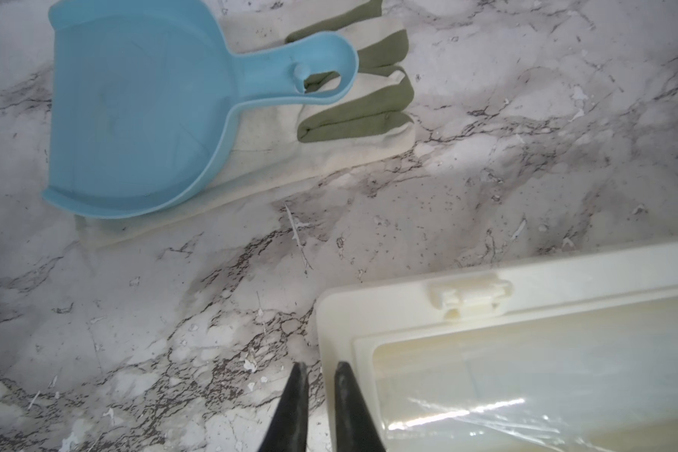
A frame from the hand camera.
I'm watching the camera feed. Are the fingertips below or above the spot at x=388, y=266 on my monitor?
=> Below.
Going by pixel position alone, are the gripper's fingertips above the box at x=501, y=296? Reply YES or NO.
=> NO.
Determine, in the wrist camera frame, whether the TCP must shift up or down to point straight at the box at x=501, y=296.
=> Up.
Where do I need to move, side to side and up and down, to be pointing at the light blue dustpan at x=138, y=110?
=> Left 12 cm / up 8 cm.
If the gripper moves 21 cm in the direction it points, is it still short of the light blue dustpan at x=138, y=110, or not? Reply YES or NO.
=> NO.
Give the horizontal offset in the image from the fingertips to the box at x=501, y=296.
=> Right 7 cm.
